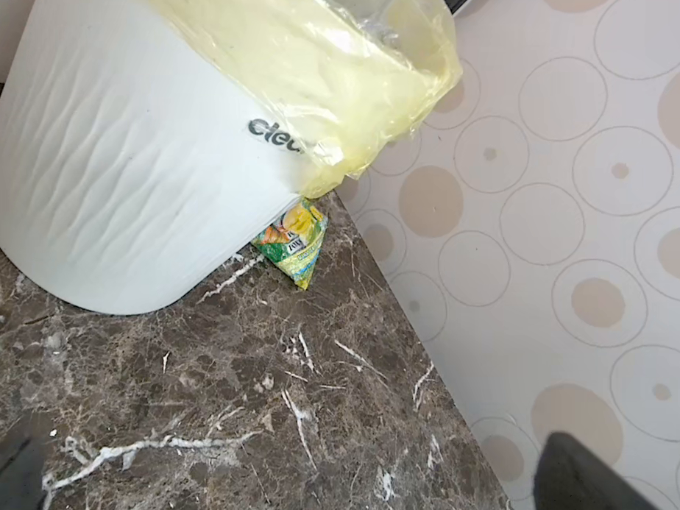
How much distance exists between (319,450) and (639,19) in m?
0.598

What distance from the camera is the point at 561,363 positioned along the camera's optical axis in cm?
71.4

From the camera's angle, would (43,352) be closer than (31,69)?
No

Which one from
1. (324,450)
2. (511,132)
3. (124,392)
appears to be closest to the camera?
(124,392)

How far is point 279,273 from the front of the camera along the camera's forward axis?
0.581m

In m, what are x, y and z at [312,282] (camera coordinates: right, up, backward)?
(-0.037, -0.029, -0.620)

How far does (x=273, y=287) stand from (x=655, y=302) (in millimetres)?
459

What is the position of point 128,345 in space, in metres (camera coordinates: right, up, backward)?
(-0.173, -0.067, -0.397)

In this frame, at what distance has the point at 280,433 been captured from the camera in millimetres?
471

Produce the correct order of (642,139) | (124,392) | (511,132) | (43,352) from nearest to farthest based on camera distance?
(43,352) → (124,392) → (642,139) → (511,132)

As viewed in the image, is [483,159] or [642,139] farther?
[483,159]

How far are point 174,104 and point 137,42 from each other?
3.4cm

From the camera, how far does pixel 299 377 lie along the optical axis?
52.2cm

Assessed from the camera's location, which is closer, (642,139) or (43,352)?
(43,352)

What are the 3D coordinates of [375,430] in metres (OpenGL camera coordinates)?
(0.034, -0.172, -0.569)

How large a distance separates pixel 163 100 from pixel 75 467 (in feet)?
0.777

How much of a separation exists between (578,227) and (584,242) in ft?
0.061

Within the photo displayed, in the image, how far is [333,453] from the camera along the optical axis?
50.7 cm

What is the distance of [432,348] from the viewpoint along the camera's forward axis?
31.87 inches

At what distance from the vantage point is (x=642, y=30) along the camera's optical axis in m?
0.615

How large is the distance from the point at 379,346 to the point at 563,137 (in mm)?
354

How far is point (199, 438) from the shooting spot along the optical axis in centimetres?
40.7

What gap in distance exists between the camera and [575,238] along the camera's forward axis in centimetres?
68.5
